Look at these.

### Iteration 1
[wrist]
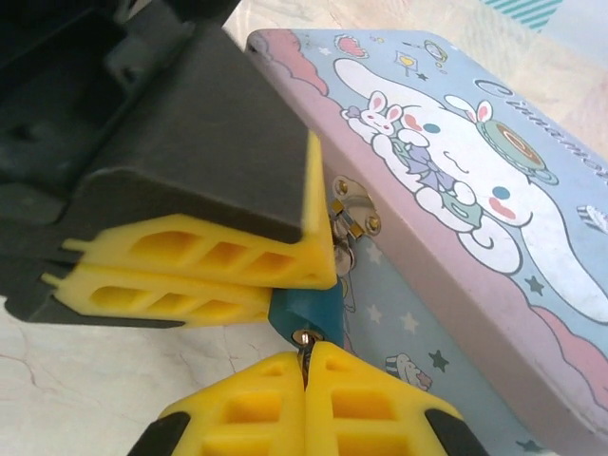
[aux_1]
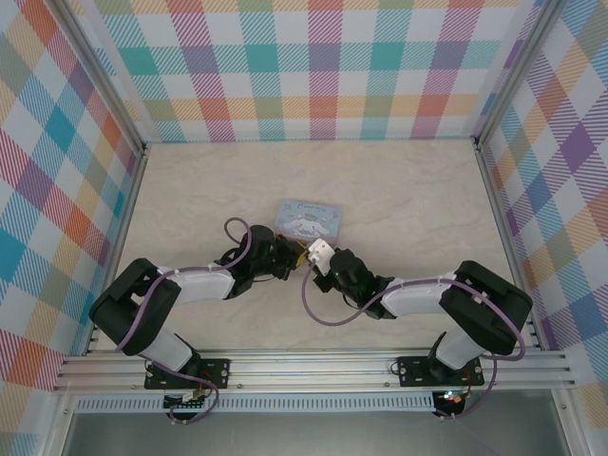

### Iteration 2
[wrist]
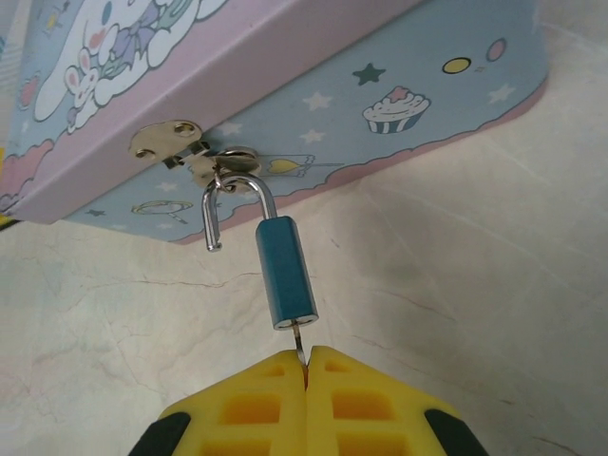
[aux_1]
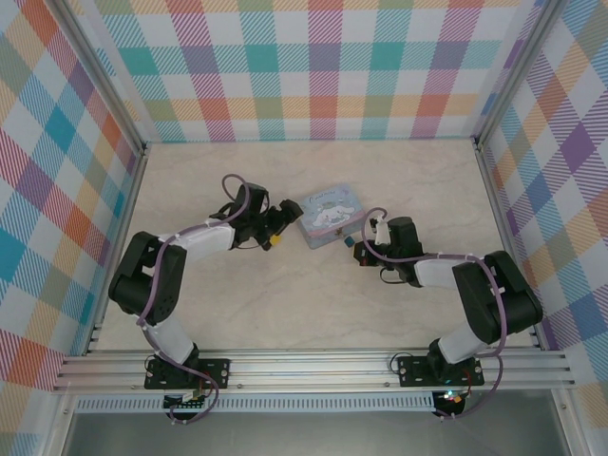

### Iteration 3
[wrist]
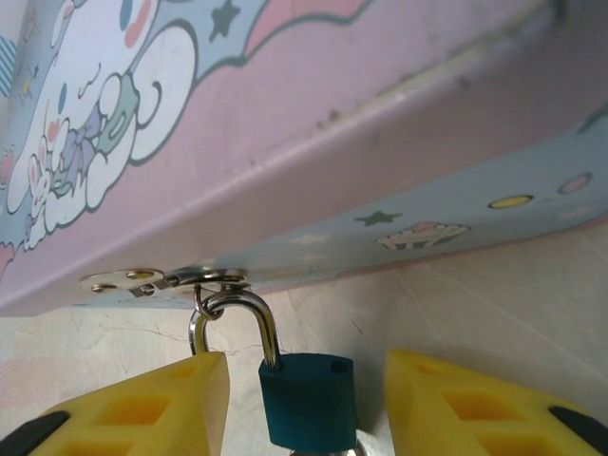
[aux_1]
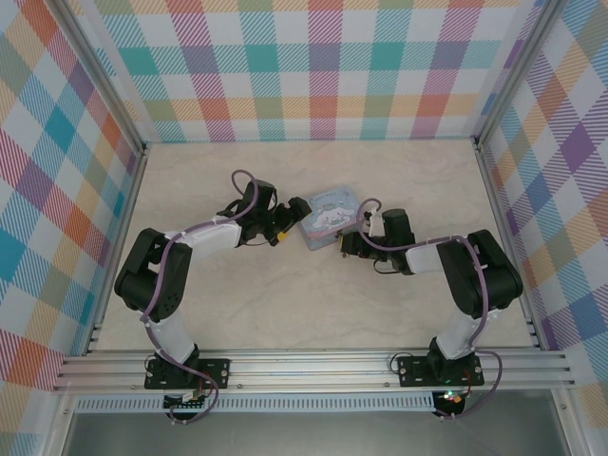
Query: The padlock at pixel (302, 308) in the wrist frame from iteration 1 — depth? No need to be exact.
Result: around 10 cm
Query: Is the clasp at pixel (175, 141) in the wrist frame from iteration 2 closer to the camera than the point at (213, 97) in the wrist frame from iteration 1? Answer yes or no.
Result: no
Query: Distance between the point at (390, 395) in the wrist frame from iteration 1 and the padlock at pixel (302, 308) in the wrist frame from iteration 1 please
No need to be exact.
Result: around 3 cm
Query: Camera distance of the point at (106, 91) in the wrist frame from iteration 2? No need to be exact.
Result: around 10 cm
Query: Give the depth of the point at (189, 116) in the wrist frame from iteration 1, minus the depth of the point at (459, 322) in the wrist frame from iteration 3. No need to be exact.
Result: -3 cm
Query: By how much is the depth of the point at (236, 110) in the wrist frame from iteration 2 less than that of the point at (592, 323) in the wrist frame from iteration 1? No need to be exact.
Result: 2 cm
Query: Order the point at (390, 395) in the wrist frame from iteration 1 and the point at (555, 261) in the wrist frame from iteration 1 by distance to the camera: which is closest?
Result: the point at (390, 395) in the wrist frame from iteration 1
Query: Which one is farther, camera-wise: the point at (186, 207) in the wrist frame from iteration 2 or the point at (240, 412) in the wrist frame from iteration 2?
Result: the point at (186, 207) in the wrist frame from iteration 2
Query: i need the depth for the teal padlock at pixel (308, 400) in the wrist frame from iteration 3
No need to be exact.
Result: around 9 cm
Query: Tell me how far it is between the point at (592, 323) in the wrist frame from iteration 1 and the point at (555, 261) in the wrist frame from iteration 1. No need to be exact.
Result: around 2 cm
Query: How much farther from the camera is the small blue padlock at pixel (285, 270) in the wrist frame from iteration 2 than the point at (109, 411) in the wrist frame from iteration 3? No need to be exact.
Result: 2 cm
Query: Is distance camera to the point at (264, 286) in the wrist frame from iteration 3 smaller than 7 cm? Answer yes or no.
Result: no
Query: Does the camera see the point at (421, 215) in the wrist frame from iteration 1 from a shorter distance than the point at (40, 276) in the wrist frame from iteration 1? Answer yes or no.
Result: no
